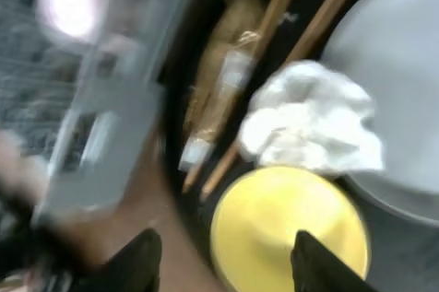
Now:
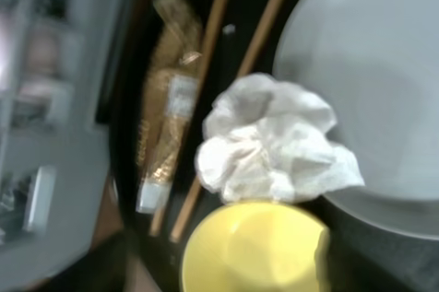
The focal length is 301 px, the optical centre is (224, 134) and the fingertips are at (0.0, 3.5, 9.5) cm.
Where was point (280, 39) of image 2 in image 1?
[334, 32]
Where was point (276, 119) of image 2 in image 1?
[320, 101]
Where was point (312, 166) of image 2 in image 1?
[343, 146]
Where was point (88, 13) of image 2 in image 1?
out of view
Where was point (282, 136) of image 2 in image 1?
[323, 117]
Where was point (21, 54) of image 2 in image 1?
[109, 13]
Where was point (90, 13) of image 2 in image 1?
out of view
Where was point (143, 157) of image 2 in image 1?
[189, 118]
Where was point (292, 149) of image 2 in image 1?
[329, 130]
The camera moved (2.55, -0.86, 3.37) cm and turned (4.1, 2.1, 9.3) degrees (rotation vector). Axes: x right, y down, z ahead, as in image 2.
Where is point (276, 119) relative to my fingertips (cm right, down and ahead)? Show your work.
In image 1: (320, 101)
Lens distortion: small
Without the rotation = (320, 101) rotated by (-4.1, -2.1, -9.3) degrees = (303, 109)
Parallax in x = 303 − 276 = 27 px
Pixels from centre = 303 − 224 = 79 px
Depth = (focal length × move right − pixels from centre × move ahead) ÷ parallax = (301 × 2.55 − 79 × 3.37) ÷ 27 = (767.55 − 266.23) ÷ 27 = 501.32 ÷ 27 = 18.6 cm
Right of the camera = (x − centre x) × depth ÷ focal length = (276 − 224) × 18.6 ÷ 301 = 3.2 cm
Down from the camera = (y − centre y) × depth ÷ focal length = (119 − 134) × 18.6 ÷ 301 = -0.9 cm
From the fingertips = (right, down, depth) − fingertips = (3.2, -0.9, 18.6) − (0.0, 3.5, 9.5) = (3.2, -4.4, 9.1) cm
Between the fingers? no
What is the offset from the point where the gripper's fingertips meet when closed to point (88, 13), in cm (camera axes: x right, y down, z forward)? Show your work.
In image 1: out of view, so can't triangulate
Depth ≈ 22.4 cm
Right of the camera ≈ -10.3 cm
Down from the camera ≈ -9.2 cm
From the fingertips = (right, down, depth) − fingertips = (-10.3, -9.2, 22.4) − (0.0, 3.5, 9.5) = (-10.3, -12.7, 12.9) cm
Between the fingers? no
